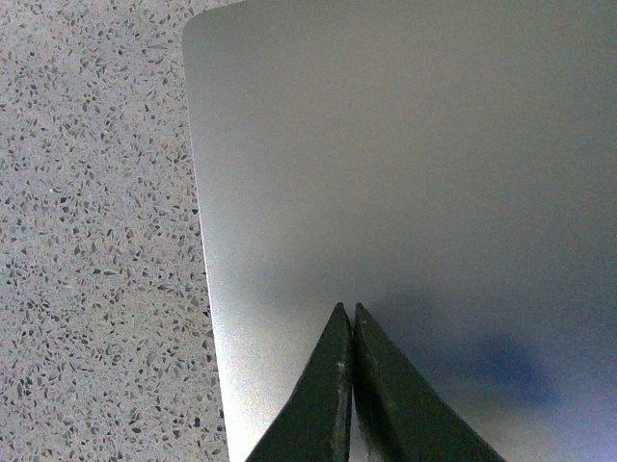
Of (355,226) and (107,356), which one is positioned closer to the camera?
(355,226)

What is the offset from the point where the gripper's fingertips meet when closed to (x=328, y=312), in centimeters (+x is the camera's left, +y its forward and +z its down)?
(0.3, 0.8, 0.0)

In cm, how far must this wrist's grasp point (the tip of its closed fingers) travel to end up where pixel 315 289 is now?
1.3

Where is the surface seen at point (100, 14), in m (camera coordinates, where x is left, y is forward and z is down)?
(0.086, 0.158, -0.093)

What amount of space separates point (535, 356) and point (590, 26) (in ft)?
0.316

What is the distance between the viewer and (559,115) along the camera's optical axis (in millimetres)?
109

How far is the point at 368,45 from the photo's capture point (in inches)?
4.68

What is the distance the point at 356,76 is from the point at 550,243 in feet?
0.242

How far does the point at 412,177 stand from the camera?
0.111 m

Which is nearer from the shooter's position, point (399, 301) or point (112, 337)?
point (399, 301)

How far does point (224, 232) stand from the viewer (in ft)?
0.411

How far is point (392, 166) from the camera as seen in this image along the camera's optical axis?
0.112 metres

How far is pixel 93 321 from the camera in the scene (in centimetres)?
14.1

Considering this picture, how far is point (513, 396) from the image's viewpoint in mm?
99

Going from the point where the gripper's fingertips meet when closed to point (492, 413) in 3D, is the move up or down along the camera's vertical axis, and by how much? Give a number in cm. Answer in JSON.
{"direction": "down", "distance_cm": 2.5}

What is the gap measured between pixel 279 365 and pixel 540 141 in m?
0.099

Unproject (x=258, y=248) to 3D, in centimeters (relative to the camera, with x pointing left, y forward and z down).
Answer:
(1.5, 11.9, 0.4)

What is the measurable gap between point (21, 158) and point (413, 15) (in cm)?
15.6

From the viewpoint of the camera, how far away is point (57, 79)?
0.157m

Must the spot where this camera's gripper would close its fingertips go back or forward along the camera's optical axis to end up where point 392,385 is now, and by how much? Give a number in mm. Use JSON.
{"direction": "back", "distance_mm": 33}

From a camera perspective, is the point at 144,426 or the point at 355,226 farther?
the point at 144,426

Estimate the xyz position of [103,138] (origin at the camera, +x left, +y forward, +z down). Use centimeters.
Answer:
(8.1, 15.1, -3.9)

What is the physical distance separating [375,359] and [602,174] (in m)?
0.084

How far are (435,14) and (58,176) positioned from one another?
14.9 centimetres

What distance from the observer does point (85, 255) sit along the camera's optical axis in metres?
0.145
